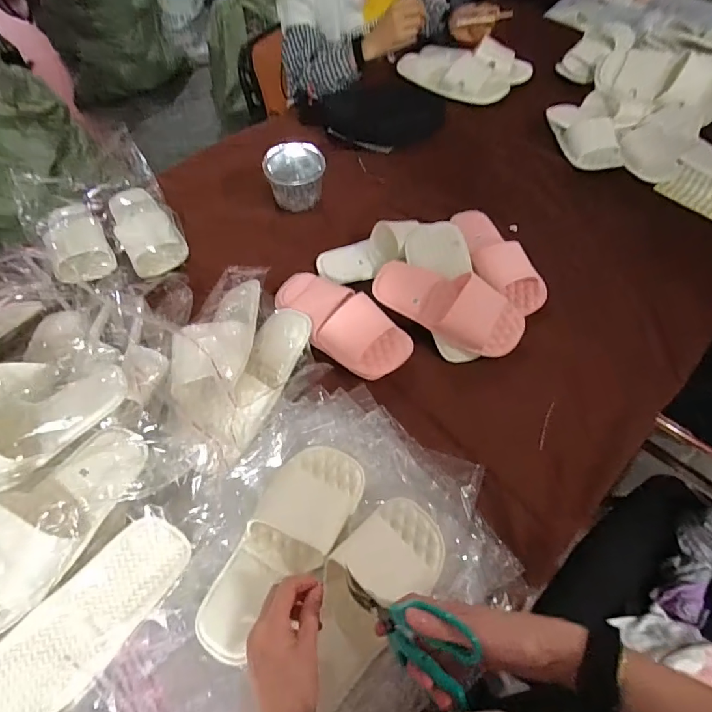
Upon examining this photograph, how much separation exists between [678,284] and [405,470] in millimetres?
620

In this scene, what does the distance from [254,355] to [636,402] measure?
55.3 cm

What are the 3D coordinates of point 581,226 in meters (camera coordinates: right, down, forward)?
(0.412, -0.237, 0.814)

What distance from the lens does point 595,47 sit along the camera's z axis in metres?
1.077

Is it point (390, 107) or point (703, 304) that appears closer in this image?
point (703, 304)

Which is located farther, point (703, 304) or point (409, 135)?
point (409, 135)

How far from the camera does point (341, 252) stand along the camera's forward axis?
789 millimetres

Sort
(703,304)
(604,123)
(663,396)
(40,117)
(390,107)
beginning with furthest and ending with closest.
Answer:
(40,117)
(390,107)
(604,123)
(703,304)
(663,396)

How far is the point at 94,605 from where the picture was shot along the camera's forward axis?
456mm

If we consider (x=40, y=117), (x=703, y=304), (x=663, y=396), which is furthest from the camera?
(x=40, y=117)

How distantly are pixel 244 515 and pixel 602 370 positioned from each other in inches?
21.29

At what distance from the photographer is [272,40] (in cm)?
121.9

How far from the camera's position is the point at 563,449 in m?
0.610

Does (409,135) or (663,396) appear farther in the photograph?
(409,135)

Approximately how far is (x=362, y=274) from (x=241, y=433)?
34.6cm

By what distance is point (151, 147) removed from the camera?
2346mm

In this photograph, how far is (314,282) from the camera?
0.747 metres

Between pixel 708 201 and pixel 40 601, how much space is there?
3.968 feet

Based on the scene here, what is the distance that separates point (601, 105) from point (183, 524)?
1.151 meters

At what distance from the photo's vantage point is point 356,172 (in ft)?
2.953

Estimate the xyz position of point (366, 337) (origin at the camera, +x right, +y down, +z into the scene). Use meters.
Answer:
(0.015, -0.028, 0.672)

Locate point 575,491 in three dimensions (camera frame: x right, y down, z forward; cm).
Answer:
(28.9, 17.8, 58.7)

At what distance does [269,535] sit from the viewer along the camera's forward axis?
0.539 metres
